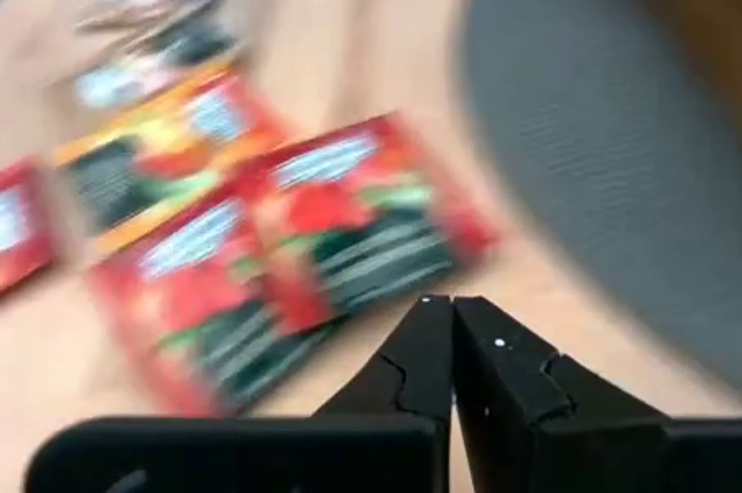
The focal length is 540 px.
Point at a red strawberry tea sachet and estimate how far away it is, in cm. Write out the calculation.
Position in the image: (367, 222)
Opposite edges: (265, 248), (454, 185)
Span in pixels = sqrt((454 - 265)^2 + (248 - 185)^2) = 199 px
Real span: about 6.5 cm
Distance from the camera = focal length * real span / span in pixels = 540 * 6.5 / 199 = 17.6 cm
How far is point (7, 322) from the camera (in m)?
0.170
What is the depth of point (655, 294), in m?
0.145
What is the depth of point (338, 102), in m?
0.215
